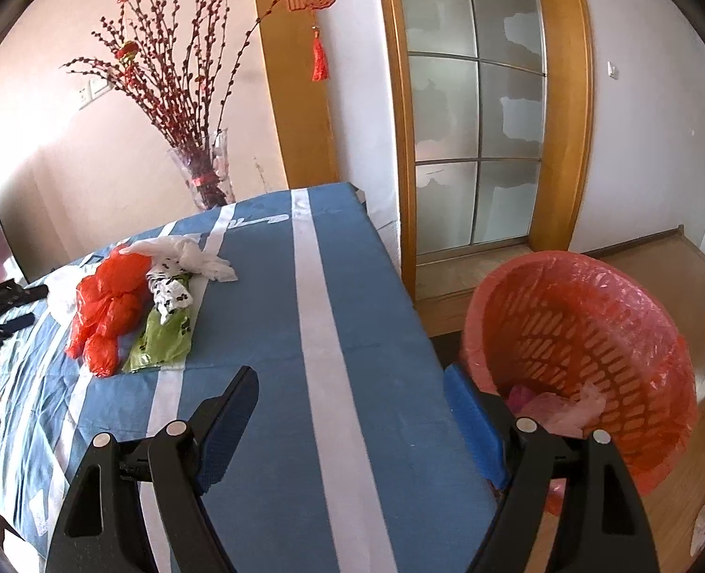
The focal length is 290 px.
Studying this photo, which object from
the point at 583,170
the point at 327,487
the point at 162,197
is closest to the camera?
the point at 327,487

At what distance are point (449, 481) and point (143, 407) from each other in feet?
0.741

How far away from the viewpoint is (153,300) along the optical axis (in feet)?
0.918

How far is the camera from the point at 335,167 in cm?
84.1

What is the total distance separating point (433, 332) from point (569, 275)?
931 mm

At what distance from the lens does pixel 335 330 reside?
0.225 m

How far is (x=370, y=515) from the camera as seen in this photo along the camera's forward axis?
116 mm

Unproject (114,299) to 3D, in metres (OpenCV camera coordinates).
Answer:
(-0.249, 0.012, 0.227)

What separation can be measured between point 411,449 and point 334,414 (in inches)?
2.07

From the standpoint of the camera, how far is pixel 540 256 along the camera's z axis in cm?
28.0

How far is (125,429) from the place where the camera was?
155 millimetres

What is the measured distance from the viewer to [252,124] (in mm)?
721

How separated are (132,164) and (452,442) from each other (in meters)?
1.059

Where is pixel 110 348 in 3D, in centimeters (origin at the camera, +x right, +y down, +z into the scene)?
(-23.9, 5.9, 20.6)

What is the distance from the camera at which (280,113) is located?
705mm

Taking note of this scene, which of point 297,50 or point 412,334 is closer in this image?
point 412,334

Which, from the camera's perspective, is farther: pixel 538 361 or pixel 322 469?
pixel 538 361

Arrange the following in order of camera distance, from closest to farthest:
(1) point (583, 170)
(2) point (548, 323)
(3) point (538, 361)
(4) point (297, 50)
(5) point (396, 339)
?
(5) point (396, 339)
(2) point (548, 323)
(3) point (538, 361)
(4) point (297, 50)
(1) point (583, 170)

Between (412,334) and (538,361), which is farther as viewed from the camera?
(538,361)

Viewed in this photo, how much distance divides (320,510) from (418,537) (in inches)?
2.13

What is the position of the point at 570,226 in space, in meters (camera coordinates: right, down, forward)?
(1.145, -0.321, 1.180)

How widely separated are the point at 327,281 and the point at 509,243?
164.9 cm

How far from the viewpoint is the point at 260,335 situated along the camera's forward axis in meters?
0.227
